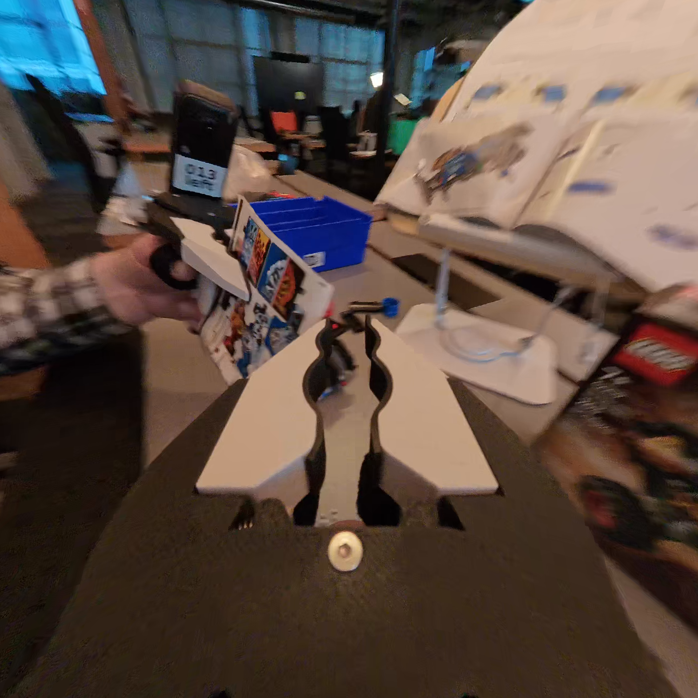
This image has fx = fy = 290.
The open instruction booklet near (510, 170) appears at a camera distance of 30.7 centimetres.
The white stand near (483, 351) has a depth from the camera of 42.8 centimetres.
Ranking the surface at (180, 406) and the blue bin near (317, 230) by depth, the farther comes out as the blue bin near (317, 230).
In this image, the depth of the grey worktop near (181, 362) is roughly 39.2 centimetres.
Out of the surface at (609, 180) and the surface at (158, 400), closest to the camera is the surface at (609, 180).
Along the camera's viewing axis, the surface at (685, 329) is 16.0 centimetres out.
Of the surface at (500, 169) and the surface at (59, 498), the one farther from the camera is the surface at (500, 169).
